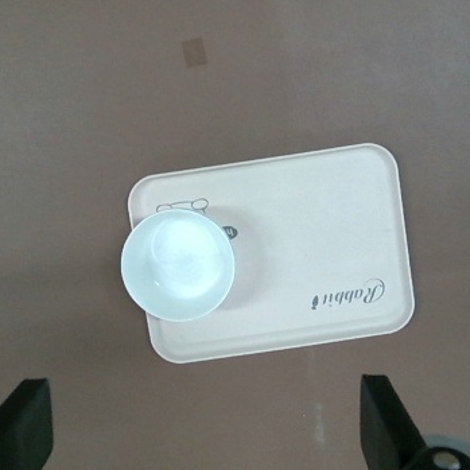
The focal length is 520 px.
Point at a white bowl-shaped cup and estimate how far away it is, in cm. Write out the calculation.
Location: (178, 256)
Edge pixels: (121, 265), (233, 265)
Size in the image = 233 - 121 = 112 px
Real size: about 11.8 cm
Depth = focal length * real size / size in the image = 520 * 11.8 / 112 = 54.8 cm
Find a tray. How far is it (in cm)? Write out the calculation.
Location: (313, 222)
Edge pixels: (258, 160), (286, 348)
Size in the image = sqrt((286 - 258)^2 + (348 - 160)^2) = 190 px
Real size: about 22.1 cm
Depth = focal length * real size / size in the image = 520 * 22.1 / 190 = 60.5 cm
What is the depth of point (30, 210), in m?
0.60
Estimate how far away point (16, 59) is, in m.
0.59
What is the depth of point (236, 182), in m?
0.59
